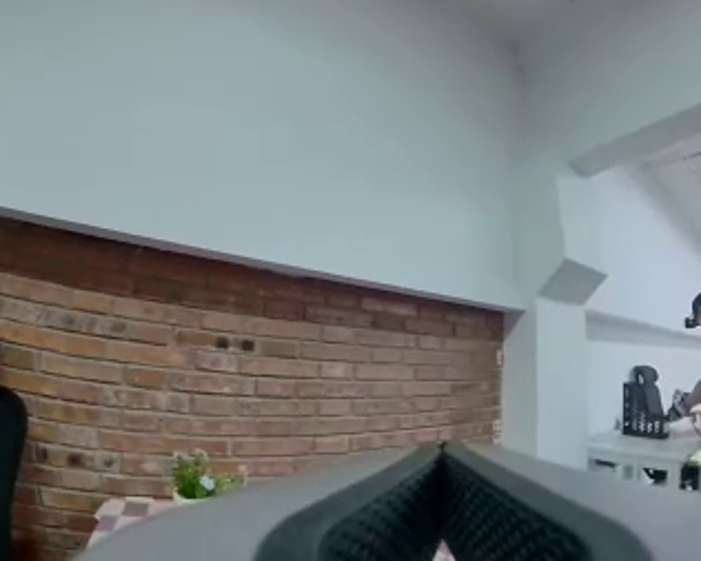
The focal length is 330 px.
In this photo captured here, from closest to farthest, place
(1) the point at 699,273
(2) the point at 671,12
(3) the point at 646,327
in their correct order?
(2) the point at 671,12
(3) the point at 646,327
(1) the point at 699,273

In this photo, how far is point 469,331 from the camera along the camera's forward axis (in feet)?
4.38

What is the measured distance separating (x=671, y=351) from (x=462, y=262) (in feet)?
10.17

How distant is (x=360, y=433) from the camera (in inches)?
42.28

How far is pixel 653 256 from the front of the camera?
6.908 ft

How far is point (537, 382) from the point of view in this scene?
119.1 centimetres

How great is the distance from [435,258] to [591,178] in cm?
104.3

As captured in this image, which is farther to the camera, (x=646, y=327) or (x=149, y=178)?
(x=646, y=327)

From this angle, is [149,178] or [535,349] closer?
[149,178]

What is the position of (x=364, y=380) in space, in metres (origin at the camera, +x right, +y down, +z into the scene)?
(0.041, 0.339, 1.118)

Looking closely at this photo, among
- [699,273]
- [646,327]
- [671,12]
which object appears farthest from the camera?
[699,273]

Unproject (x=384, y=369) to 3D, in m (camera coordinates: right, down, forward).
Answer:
(0.114, 0.313, 1.155)

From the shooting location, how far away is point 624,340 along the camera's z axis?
1.94m

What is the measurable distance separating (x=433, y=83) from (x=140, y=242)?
126.2 centimetres

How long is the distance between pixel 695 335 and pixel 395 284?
3.90m

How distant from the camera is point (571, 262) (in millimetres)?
1182

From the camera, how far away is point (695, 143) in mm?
1810

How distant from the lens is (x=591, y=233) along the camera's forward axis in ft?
4.19

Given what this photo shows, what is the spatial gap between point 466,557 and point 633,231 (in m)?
2.88

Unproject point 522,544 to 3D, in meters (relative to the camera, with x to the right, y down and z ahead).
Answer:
(0.037, 0.064, 0.060)

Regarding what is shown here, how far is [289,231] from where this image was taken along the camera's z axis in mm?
958

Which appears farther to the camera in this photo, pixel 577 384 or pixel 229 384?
pixel 577 384

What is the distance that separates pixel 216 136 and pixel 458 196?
87.8 centimetres
